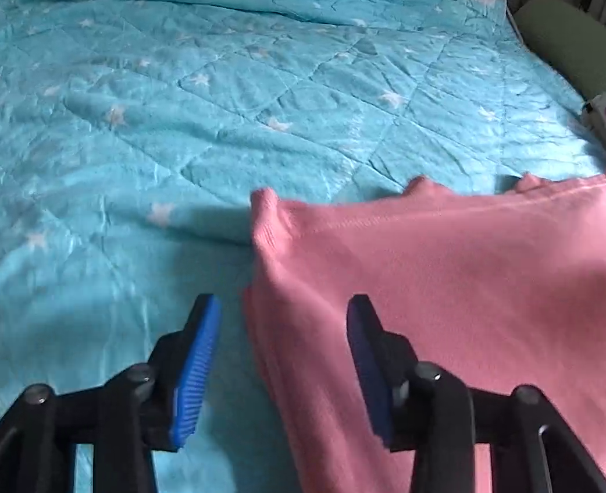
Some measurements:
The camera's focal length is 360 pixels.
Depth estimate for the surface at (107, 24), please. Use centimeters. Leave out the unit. 51.3
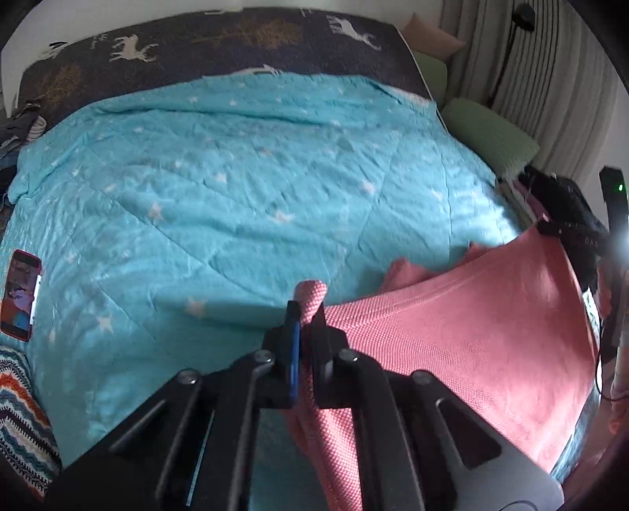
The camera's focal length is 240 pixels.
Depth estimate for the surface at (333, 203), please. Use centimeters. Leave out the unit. 26.8
